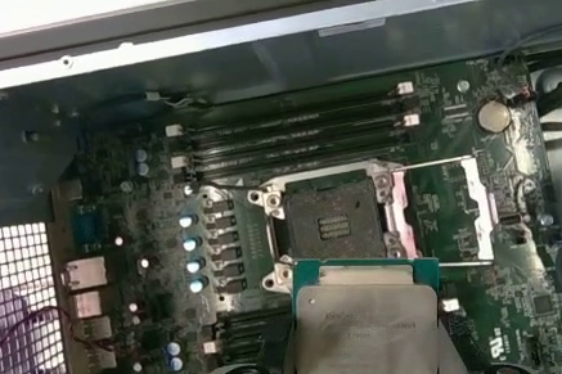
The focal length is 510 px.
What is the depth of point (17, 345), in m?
0.252
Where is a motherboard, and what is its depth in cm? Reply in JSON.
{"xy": [194, 206], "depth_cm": 32.9}
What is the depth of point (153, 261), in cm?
32.6
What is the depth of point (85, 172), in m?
0.325
